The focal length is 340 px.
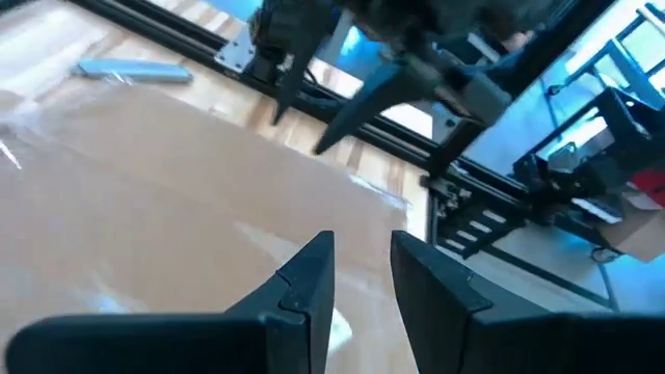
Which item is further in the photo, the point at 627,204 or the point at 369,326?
the point at 627,204

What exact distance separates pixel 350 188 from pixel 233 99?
25.4 centimetres

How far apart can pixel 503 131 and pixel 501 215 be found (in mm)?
2119

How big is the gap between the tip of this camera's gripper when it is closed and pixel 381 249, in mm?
416

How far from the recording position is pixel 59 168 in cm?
39.9

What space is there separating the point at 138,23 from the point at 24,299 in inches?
18.52

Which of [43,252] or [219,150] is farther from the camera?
[219,150]

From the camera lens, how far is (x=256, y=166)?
514mm

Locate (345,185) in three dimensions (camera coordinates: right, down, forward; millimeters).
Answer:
(17, -8, 561)

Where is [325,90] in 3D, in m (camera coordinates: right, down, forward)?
(-0.019, -0.194, 0.659)

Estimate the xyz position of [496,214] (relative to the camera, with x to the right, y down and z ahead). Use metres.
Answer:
(0.330, 0.050, 0.687)

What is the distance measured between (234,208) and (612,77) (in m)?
3.572

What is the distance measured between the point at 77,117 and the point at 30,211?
14.6cm

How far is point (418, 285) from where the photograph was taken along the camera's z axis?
0.081 metres

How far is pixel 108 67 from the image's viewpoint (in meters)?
0.496

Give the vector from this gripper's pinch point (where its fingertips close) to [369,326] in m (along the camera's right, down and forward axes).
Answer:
(0.034, 0.159, 0.327)

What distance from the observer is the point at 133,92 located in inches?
19.88

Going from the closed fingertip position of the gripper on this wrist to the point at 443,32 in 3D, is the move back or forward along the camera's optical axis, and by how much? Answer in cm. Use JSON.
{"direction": "forward", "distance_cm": 8.0}

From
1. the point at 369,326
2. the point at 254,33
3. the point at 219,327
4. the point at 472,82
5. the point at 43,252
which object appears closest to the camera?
the point at 219,327

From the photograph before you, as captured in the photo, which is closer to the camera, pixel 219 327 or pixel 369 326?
pixel 219 327

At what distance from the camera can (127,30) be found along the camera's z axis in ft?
1.883

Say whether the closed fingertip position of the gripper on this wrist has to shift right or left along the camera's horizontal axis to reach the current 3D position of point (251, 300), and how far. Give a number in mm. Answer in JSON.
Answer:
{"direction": "left", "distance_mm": 26}

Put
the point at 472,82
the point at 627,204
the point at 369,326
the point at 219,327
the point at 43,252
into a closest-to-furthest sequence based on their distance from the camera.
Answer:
the point at 219,327
the point at 472,82
the point at 43,252
the point at 369,326
the point at 627,204

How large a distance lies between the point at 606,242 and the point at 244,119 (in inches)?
98.16

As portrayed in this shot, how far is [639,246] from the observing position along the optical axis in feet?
6.740

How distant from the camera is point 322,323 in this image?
7.5 centimetres

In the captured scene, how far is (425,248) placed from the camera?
9.0 cm
